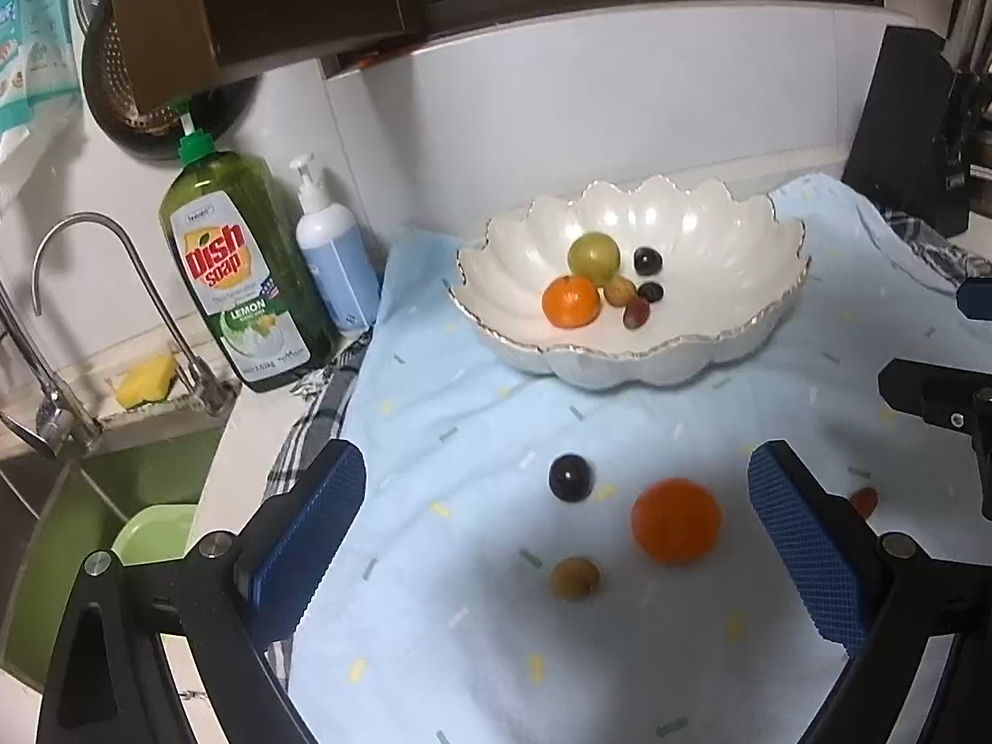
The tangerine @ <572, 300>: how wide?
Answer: 4.7 centimeters
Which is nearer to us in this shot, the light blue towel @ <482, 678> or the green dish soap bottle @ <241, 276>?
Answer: the light blue towel
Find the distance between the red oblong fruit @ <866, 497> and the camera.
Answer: 20.9 centimeters
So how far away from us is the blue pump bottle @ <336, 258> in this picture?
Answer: 40.7 centimeters
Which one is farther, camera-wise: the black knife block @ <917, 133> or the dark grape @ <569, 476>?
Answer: the black knife block
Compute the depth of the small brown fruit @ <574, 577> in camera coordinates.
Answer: 20.8 centimeters
